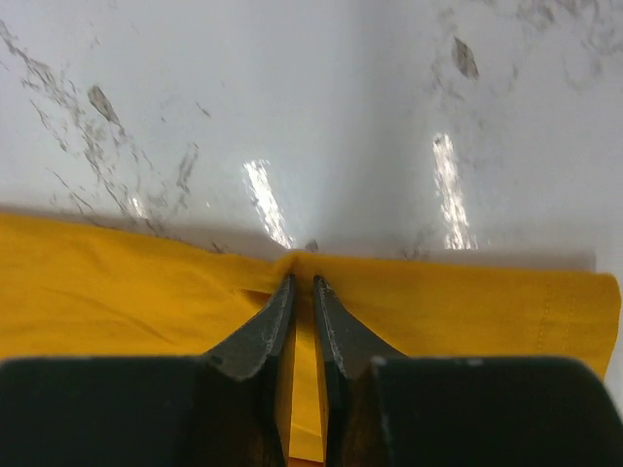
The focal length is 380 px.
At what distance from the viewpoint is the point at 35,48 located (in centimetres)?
13.9

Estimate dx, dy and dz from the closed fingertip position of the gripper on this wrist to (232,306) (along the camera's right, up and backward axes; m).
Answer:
(-0.030, -0.009, -0.008)

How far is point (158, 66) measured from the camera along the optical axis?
0.436 ft

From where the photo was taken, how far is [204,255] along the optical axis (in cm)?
15.2

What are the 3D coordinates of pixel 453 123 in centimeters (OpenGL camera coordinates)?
(4.6, 3.6, -12.2)

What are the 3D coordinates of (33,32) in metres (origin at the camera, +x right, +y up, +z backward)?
(-0.100, 0.073, -0.137)

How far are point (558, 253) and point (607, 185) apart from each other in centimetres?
2.6

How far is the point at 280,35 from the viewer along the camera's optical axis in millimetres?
122

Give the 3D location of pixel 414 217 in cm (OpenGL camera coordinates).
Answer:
(3.7, 0.6, -13.6)

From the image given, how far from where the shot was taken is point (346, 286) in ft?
0.475

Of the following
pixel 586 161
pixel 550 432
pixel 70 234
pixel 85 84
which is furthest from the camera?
pixel 70 234

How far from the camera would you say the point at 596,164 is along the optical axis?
0.119 meters

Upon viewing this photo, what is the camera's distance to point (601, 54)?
0.109 m

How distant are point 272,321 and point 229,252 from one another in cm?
6.1

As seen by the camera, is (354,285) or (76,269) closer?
(354,285)

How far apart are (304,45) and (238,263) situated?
0.082 m

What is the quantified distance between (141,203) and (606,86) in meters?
0.165

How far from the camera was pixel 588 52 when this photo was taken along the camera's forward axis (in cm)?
10.9

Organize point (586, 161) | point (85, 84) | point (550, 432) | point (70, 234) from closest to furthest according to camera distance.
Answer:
point (550, 432)
point (586, 161)
point (85, 84)
point (70, 234)

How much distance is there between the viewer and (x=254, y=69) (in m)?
0.127

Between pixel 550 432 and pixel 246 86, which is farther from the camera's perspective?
pixel 246 86

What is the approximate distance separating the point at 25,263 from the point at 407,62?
0.591 ft

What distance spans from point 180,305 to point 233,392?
12.6 cm

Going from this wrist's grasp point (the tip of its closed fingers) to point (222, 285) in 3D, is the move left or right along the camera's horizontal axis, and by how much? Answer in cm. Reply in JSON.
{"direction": "left", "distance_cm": 3.3}

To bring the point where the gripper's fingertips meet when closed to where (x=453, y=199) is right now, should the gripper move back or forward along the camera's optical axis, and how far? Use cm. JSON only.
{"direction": "back", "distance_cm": 1.8}

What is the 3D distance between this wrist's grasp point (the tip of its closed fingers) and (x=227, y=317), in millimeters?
38
